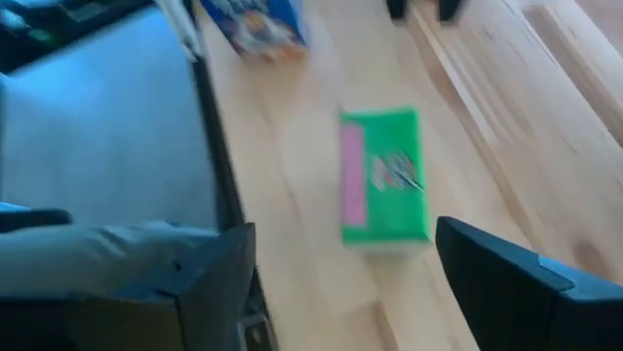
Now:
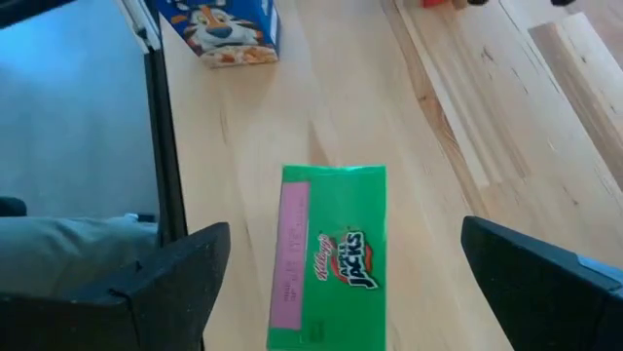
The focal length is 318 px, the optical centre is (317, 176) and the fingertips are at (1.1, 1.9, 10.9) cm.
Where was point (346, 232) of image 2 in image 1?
[394, 155]
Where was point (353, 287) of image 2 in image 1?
[404, 191]
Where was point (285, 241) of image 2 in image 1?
[350, 167]
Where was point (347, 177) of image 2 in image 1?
[390, 118]
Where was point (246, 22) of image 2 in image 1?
[282, 23]
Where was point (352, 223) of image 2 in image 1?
[397, 148]
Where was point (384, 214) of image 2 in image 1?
[419, 142]
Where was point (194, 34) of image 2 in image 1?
[238, 36]
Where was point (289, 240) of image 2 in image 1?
[353, 166]
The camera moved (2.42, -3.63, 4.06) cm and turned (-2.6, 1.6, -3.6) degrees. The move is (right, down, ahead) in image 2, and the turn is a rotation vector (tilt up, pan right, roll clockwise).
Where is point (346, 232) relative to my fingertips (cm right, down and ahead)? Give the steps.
Match in image 1: (394, 155)
Lens distortion: small
Without the rotation = (394, 155) rotated by (2.6, -1.6, 3.6) degrees = (387, 145)
Shift in y = 145 − 232 = -87 px
Pixels from centre = 145 − 176 = -31 px
Depth = (focal length × move down − pixels from centre × move ahead) ÷ shift = (318 × (-3.63) − (-31) × 4.06) ÷ (-87) = (-1154.34 − (-125.86)) ÷ (-87) = -1028.48 ÷ (-87) = 11.8 cm
Right of the camera = (x − centre x) × depth ÷ focal length = (346 − 317) × 11.8 ÷ 318 = 1.1 cm
Down from the camera = (y − centre y) × depth ÷ focal length = (232 − 176) × 11.8 ÷ 318 = 2.1 cm
Offset = (right, down, depth) − fingertips = (1.1, 2.1, 11.8) − (1.1, 1.9, 10.9) = (0.0, 0.2, 0.9) cm
Between the fingers? maybe
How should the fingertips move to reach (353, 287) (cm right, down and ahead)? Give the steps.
Match in image 1: (404, 191)
Lens distortion: small
Without the rotation = (404, 191) rotated by (2.6, -1.6, 3.6) degrees = (394, 182)
Shift in y = 182 − 287 = -105 px
Pixels from centre = 182 − 176 = 6 px
Depth = (focal length × move down − pixels from centre × move ahead) ÷ shift = (318 × (-3.63) − 6 × 4.06) ÷ (-105) = (-1154.34 − 24.36) ÷ (-105) = -1178.7 ÷ (-105) = 11.2 cm
Right of the camera = (x − centre x) × depth ÷ focal length = (353 − 317) × 11.2 ÷ 318 = 1.3 cm
Down from the camera = (y − centre y) × depth ÷ focal length = (287 − 176) × 11.2 ÷ 318 = 3.9 cm
Offset = (right, down, depth) − fingertips = (1.3, 3.9, 11.2) − (1.1, 1.9, 10.9) = (0.2, 2.0, 0.3) cm
Between the fingers? no
